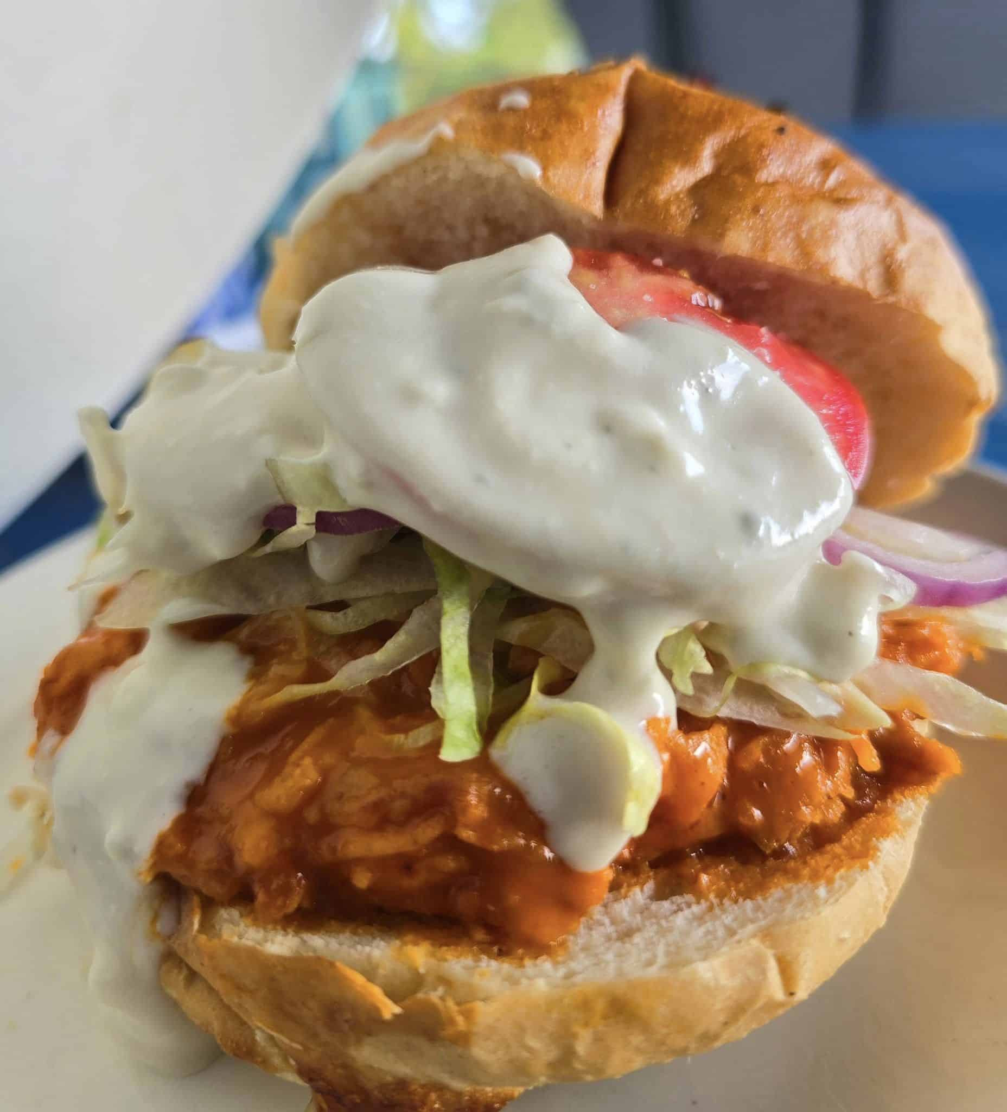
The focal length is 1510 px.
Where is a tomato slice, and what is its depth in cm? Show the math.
Location: (699, 306)
Edge pixels: (575, 250), (871, 433)
Size in the image = √((871 − 575)² + (433 − 250)²) = 348 px
Physical size ≈ 4.7 cm
Depth = focal length × physical size ÷ size in the image = 1510 × 4.7 ÷ 348 = 20.4 cm
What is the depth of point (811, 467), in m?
0.182
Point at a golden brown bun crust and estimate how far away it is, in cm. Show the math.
Location: (523, 1004)
Edge pixels: (196, 1021), (885, 915)
Size in the image = √((885 − 196)² + (1021 − 915)²) = 697 px
Physical size ≈ 8.5 cm
Depth = focal length × physical size ÷ size in the image = 1510 × 8.5 ÷ 697 = 18.4 cm
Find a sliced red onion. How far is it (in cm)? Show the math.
Location: (332, 520)
Edge pixels: (262, 518), (400, 523)
Size in the image = √((400 − 262)² + (523 − 518)²) = 138 px
Physical size ≈ 1.8 cm
Depth = focal length × physical size ÷ size in the image = 1510 × 1.8 ÷ 138 = 19.7 cm
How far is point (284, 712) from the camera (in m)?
0.189
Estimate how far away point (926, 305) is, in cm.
22.3
